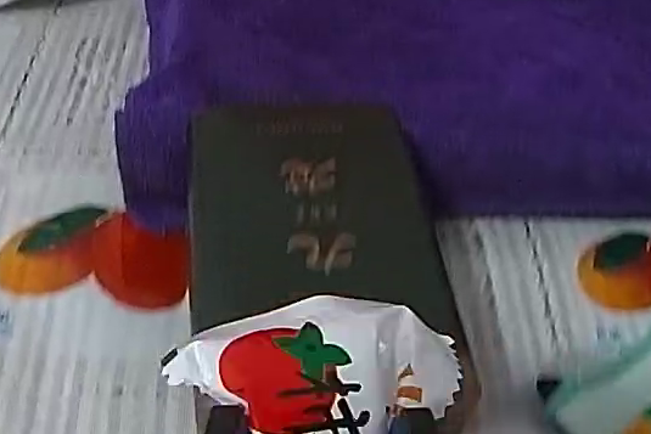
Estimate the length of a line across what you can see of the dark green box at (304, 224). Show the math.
True size ≈ 7.8 cm
Opposite edges: (188, 223), (435, 226)
Apparent size = √((435 - 188)² + (226 - 223)²) = 247 px
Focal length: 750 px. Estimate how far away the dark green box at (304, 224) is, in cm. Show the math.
Depth = focal length × true size / apparent size = 750 × 7.8 / 247 = 23.7 cm
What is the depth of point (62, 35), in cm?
39.2
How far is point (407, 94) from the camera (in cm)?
37.2
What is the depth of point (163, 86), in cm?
31.0
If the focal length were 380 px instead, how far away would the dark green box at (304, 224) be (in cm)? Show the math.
Depth = focal length × true size / apparent size = 380 × 7.8 / 247 = 12.0 cm
